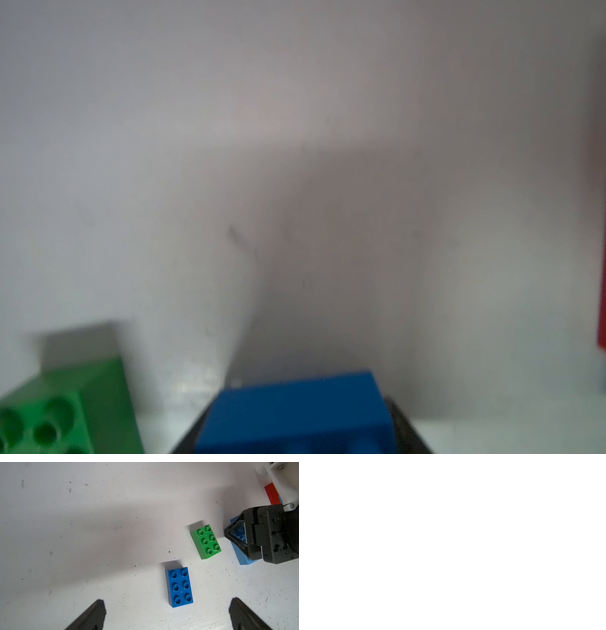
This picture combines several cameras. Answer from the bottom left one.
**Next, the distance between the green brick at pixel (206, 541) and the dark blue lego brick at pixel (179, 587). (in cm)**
8.1 centimetres

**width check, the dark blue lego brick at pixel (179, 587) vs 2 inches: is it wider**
nope

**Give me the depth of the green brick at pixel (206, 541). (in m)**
0.227 metres

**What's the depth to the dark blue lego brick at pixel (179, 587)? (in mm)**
197 millimetres

